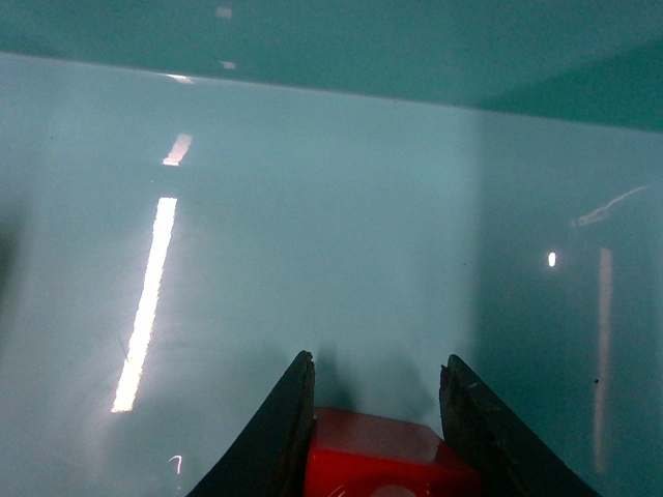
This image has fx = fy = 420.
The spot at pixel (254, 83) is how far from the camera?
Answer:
12.1 cm
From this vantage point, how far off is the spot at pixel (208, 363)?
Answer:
11.0 cm
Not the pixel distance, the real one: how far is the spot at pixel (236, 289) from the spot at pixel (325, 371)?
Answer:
3.2 cm
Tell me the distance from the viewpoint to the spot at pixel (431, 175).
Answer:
11.8 cm
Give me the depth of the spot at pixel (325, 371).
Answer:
11.0 cm
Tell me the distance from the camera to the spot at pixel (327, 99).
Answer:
12.0 cm
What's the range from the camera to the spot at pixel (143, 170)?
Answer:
11.7 cm
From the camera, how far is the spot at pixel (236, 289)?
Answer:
11.2 cm
